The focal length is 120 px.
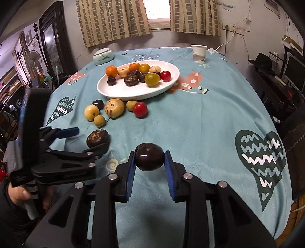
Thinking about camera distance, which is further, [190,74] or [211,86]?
[190,74]

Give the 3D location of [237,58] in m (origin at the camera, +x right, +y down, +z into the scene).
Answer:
(0.918, -0.705, 0.838)

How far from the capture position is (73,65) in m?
1.348

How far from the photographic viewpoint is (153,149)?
0.110m

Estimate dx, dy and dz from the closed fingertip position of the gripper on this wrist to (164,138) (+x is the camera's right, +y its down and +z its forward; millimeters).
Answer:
(22, -12, 75)

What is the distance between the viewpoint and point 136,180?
155 millimetres

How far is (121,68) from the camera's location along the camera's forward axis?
1.240 ft

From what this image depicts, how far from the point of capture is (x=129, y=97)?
0.251 meters

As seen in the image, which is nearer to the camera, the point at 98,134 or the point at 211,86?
the point at 98,134

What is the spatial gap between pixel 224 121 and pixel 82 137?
30.5cm

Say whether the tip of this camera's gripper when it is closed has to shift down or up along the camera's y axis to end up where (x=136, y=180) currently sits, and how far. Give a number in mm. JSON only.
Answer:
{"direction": "down", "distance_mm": 44}

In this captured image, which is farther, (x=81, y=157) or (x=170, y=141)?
(x=170, y=141)

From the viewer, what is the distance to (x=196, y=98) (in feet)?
0.851

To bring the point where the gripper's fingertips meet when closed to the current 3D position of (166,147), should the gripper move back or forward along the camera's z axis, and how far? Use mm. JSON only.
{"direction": "forward", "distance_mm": 61}

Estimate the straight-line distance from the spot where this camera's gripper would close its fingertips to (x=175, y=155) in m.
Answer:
0.062

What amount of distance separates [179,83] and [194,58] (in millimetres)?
229

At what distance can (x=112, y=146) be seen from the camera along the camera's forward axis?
20.6 cm

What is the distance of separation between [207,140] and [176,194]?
5.75 inches

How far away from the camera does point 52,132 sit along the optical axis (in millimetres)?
148

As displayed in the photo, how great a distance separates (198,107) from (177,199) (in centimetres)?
21.6

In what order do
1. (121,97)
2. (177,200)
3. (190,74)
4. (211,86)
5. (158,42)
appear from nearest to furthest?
(177,200), (121,97), (211,86), (190,74), (158,42)

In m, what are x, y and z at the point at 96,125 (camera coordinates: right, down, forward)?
(-0.118, 0.002, 0.237)

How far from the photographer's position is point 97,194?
5.8cm

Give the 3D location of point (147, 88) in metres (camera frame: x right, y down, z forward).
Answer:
(-0.008, -0.103, 0.319)

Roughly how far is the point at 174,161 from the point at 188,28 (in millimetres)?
1094

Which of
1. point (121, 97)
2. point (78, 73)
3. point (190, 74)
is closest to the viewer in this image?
point (121, 97)

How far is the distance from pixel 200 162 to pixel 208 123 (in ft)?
0.277
